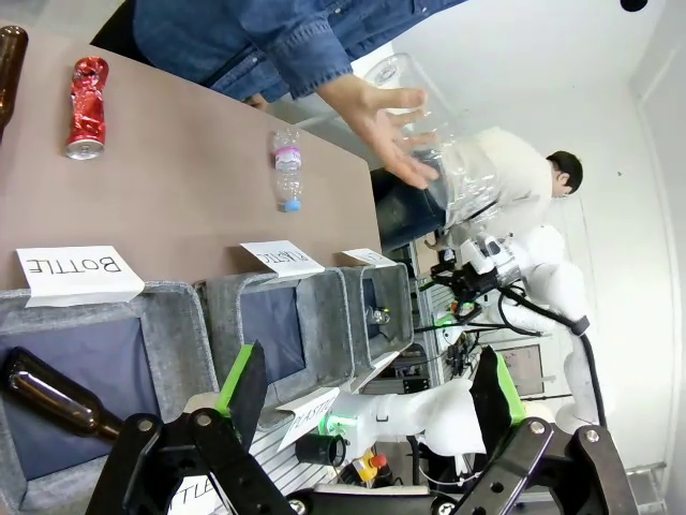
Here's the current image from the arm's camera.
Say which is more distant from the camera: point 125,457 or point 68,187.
Point 68,187

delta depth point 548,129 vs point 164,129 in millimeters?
1952 millimetres

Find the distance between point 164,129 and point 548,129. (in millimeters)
2807 millimetres

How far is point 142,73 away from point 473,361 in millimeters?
2335 millimetres

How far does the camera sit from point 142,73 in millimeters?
485 millimetres

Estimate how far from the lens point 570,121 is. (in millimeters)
2364 millimetres

